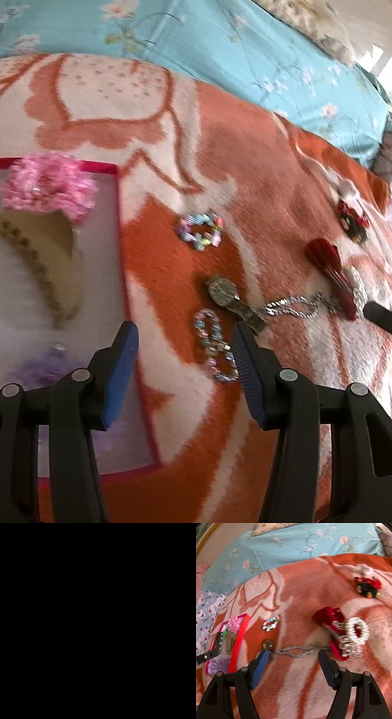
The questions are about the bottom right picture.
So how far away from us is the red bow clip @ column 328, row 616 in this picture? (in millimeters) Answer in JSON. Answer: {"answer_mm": 190}
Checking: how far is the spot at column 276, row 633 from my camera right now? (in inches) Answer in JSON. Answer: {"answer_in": 10.7}
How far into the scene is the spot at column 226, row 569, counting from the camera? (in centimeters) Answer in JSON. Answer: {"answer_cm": 42.5}
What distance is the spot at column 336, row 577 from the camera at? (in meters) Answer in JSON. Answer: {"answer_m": 0.290}
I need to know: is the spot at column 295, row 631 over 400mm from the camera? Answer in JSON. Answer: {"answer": false}
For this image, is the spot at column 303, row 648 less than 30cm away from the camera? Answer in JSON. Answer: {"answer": true}
